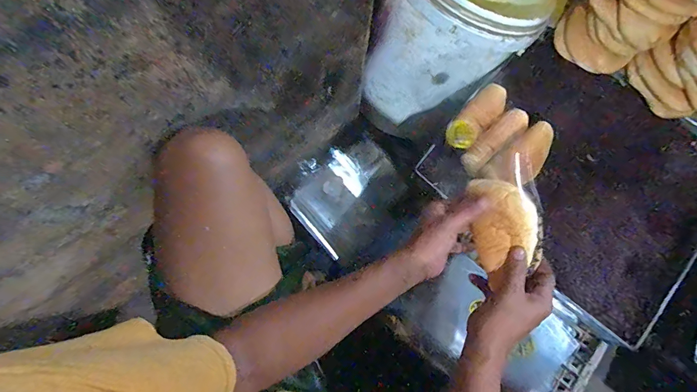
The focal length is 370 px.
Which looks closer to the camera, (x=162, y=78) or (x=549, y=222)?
(x=162, y=78)

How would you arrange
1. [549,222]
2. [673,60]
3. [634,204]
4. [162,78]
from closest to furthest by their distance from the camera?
[162,78], [673,60], [634,204], [549,222]

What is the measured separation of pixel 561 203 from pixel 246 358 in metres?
0.771

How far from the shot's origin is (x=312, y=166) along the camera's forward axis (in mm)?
818

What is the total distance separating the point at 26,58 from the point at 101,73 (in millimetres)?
60

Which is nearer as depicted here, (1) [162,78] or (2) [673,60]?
(1) [162,78]

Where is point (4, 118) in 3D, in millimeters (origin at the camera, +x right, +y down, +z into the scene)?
(-291, -65, 312)

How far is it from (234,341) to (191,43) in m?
0.329

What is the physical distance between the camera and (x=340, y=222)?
872mm

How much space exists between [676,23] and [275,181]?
75.3cm

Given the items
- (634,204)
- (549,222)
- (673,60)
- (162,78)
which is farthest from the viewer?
(549,222)

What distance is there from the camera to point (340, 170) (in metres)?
0.842

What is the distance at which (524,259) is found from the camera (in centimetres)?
44.4

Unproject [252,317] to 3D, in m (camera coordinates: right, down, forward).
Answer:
(-0.116, 0.146, 0.442)

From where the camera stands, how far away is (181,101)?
0.433 metres

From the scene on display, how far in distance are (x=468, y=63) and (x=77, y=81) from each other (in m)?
0.600

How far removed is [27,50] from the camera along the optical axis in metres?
0.269

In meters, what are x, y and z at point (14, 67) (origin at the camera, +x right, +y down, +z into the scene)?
(-0.251, -0.096, 0.277)

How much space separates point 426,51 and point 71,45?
1.822 ft

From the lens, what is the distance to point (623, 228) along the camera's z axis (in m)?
0.788

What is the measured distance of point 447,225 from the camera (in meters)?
0.458

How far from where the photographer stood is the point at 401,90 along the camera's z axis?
76.1 cm
